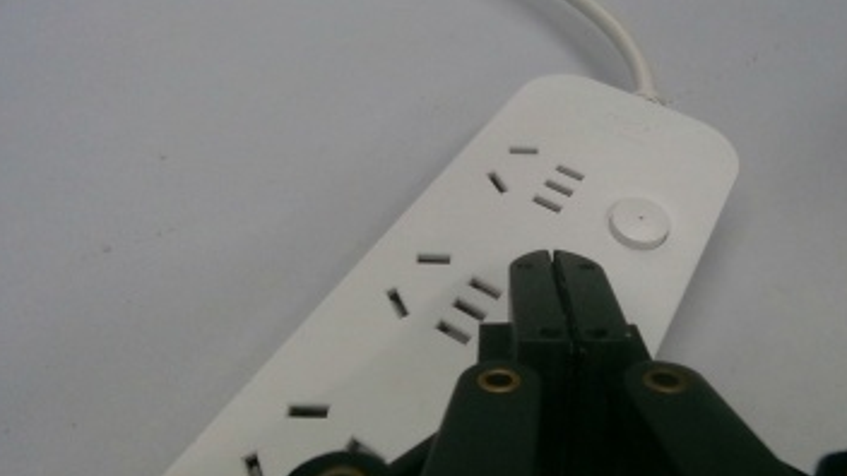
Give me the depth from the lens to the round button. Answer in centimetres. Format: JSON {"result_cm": 12.5}
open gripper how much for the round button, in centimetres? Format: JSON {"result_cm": 1.5}
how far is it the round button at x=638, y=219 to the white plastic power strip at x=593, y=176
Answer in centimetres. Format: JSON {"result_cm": 1.8}
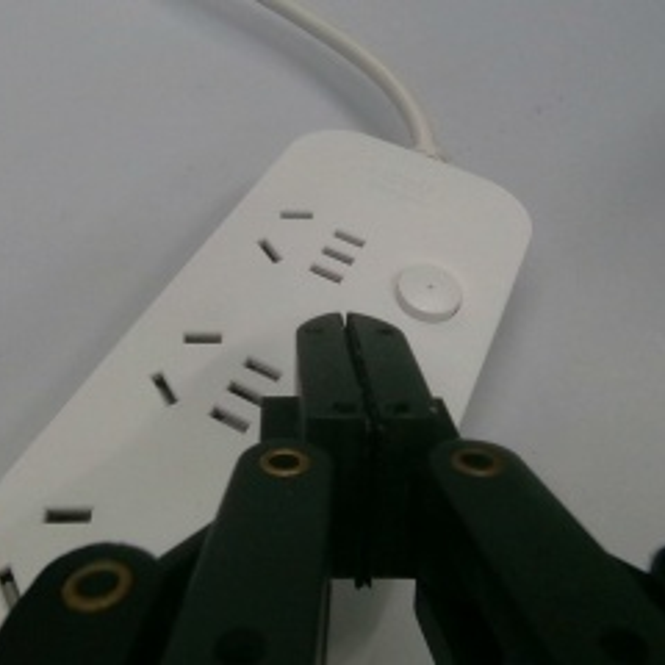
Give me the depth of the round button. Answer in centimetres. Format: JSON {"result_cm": 13.2}
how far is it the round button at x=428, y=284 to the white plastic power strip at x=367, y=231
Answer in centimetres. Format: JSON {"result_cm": 2.1}
